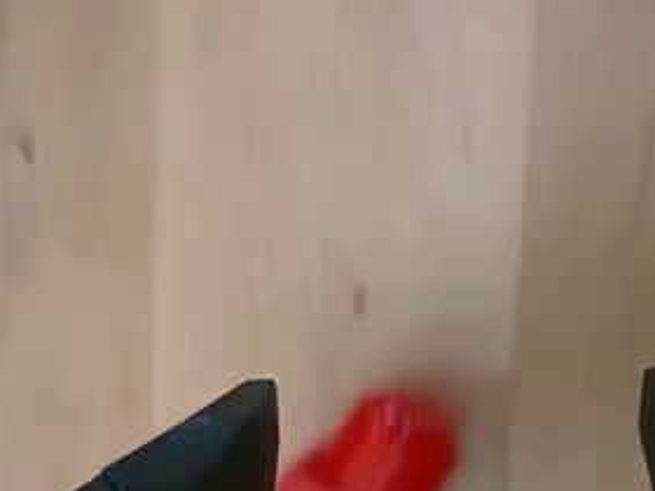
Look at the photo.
What distance separates the spot at pixel (108, 447) from the spot at pixel (314, 120) (centimetres)? Reply in plain English. Answer: Straight-line distance, the spot at pixel (108, 447) to the spot at pixel (314, 120): 10.1 cm.
Give the 3D distance separating the spot at pixel (356, 5) and the spot at pixel (200, 347). I need it in centimetres. Answer in a sentence. Answer: The estimated distance from the spot at pixel (200, 347) to the spot at pixel (356, 5) is 9.0 cm.
I need to know if the spot at pixel (454, 127) is closer than 28 cm to the camera. Answer: yes
Tell me the distance between the camera and the spot at pixel (108, 447). I need it in centimetres. Answer in a sentence. Answer: The depth at the spot at pixel (108, 447) is 20.0 cm.
